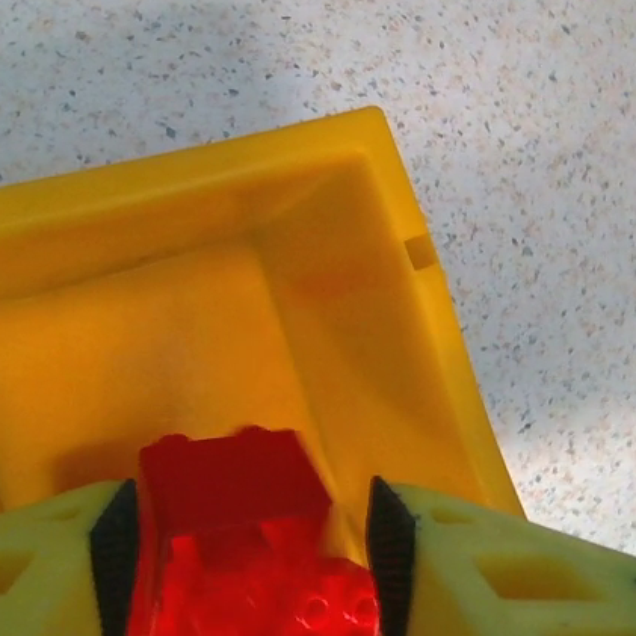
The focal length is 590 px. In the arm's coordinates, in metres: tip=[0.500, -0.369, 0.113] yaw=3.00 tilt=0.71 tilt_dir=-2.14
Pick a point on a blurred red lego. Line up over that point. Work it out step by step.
Blurred red lego: at (224, 487)
Where the gripper would land: (207, 486)
Offset right in the image ≈ 0.004 m
Offset up in the image ≈ 0.000 m
Image right, in the arm's axes = (cos(yaw), sin(yaw)) = (cos(3.00), sin(3.00)) = (-0.990, 0.141)
Image up, in the arm's axes = (-sin(yaw), cos(yaw)) = (-0.141, -0.990)
Move = offset right × image right + offset up × image up = 0.004 × (-0.990, 0.141) + 0.000 × (-0.141, -0.990) = (-0.004, 0.001) m
New position = tip + move = (0.500, -0.369) + (-0.004, 0.001) = (0.496, -0.368) m
Length of the move = √((-0.004)² + 0.001²) = 0.004 m
Lined up already (within 0.02 m)? 0.004 < 0.02, so yes
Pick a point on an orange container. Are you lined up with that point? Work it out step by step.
Orange container: at (142, 345)
Where the gripper would land: (207, 486)
Offset right in the image ≈ -0.004 m
Offset up in the image ≈ 0.033 m
Image right, in the arm's axes = (cos(yaw), sin(yaw)) = (cos(3.00), sin(3.00)) = (-0.990, 0.141)
Image up, in the arm's axes = (-sin(yaw), cos(yaw)) = (-0.141, -0.990)
Move = offset right × image right + offset up × image up = -0.004 × (-0.990, 0.141) + 0.033 × (-0.141, -0.990) = (-0.001, -0.033) m
New position = tip + move = (0.500, -0.369) + (-0.001, -0.033) = (0.499, -0.402) m
Length of the move = √((-0.001)² + (-0.033)²) = 0.033 m
Lined up (within 0.02 m)? 0.033 ≥ 0.02, so no
